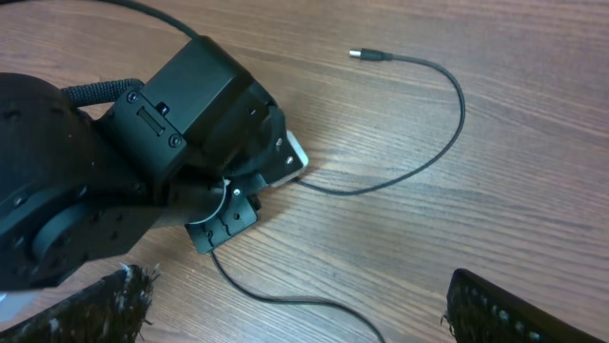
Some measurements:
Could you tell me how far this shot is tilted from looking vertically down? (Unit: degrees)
12
